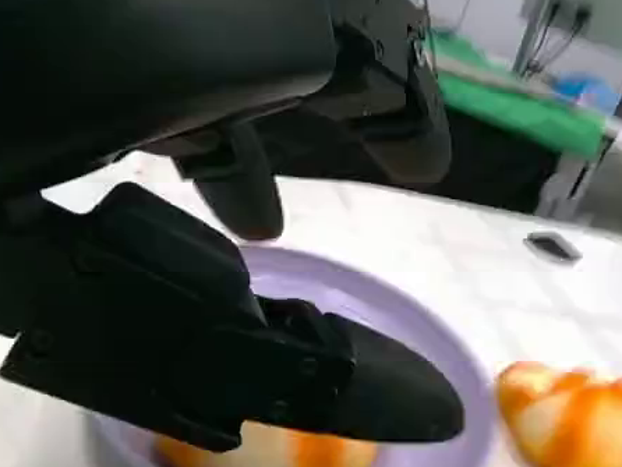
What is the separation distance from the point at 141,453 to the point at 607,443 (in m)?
0.207

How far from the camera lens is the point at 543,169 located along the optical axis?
906 mm

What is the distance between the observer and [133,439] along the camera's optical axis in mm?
204

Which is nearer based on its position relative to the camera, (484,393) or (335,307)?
(484,393)

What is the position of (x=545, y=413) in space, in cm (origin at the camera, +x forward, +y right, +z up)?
(26.6, 11.7, -9.0)

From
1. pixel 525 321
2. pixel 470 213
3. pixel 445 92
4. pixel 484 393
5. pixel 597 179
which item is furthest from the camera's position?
pixel 597 179

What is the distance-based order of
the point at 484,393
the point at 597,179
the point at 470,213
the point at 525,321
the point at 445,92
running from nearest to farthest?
the point at 484,393 → the point at 525,321 → the point at 470,213 → the point at 445,92 → the point at 597,179

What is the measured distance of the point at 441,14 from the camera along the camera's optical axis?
201.3 centimetres

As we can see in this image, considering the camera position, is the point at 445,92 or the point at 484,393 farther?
the point at 445,92

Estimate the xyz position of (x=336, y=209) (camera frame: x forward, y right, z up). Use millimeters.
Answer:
(506, 24, 22)

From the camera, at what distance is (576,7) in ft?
4.359

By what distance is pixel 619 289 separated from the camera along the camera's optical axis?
51.2 cm

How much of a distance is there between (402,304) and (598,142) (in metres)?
0.703

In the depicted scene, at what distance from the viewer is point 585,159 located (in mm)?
899

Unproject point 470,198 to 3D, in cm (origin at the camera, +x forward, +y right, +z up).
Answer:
(92.6, 27.3, 6.0)

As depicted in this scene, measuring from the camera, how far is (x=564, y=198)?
0.938m

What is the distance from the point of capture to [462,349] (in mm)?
302

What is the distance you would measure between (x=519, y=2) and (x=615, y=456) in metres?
2.141

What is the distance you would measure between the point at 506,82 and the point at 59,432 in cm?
94.4

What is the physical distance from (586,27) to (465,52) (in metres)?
0.328

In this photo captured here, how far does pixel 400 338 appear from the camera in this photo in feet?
1.078

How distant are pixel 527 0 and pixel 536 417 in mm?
1551

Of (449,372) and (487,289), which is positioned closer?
(449,372)
